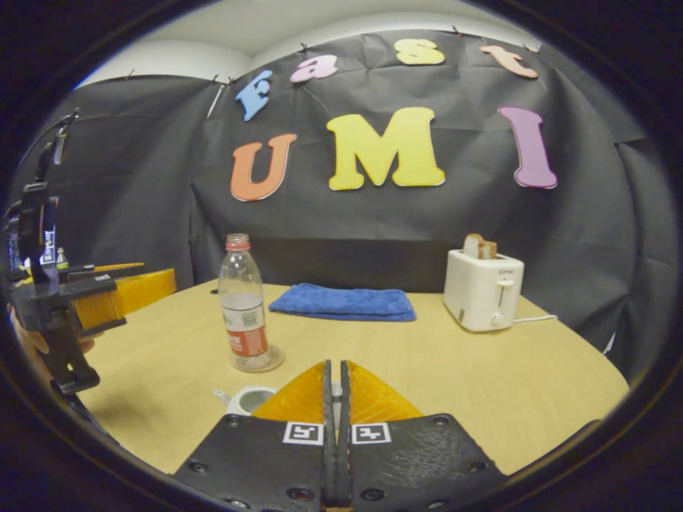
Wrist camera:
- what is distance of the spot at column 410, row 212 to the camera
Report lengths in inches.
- 24.7 inches
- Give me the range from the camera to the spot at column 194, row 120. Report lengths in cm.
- 88.4 centimetres
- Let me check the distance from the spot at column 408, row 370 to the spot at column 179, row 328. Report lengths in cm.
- 50.5 centimetres
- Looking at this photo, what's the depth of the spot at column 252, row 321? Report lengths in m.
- 0.291 metres
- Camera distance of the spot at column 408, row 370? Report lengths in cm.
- 30.4 centimetres
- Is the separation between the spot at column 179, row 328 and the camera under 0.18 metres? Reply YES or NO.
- NO
